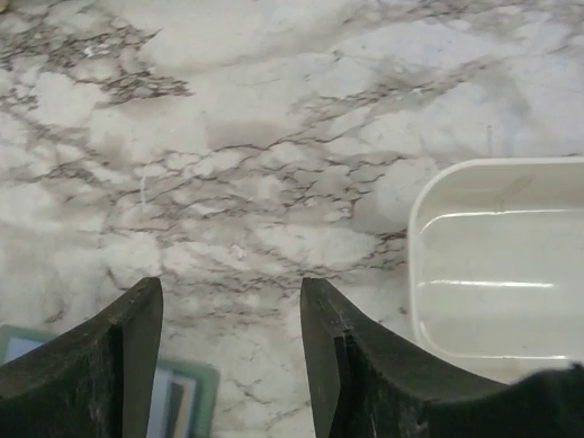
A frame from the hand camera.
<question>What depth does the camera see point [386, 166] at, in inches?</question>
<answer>12.2 in</answer>
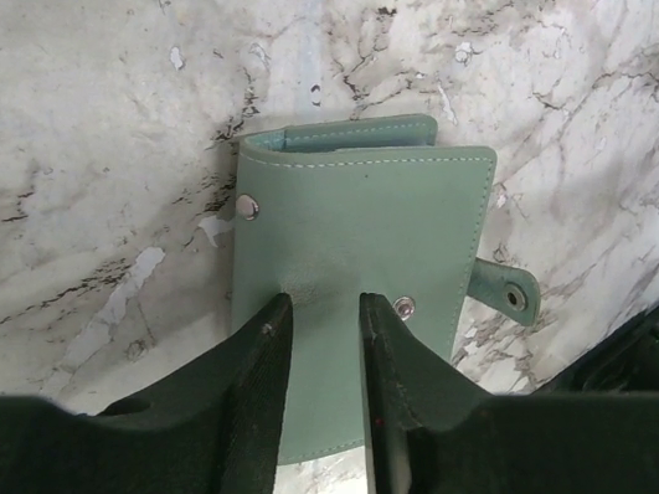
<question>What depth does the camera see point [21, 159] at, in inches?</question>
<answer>4.3 in</answer>
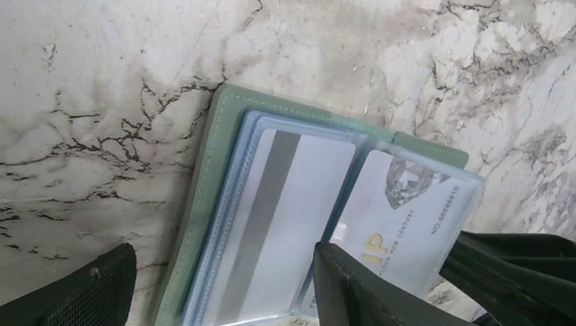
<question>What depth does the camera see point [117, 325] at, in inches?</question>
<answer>4.7 in</answer>
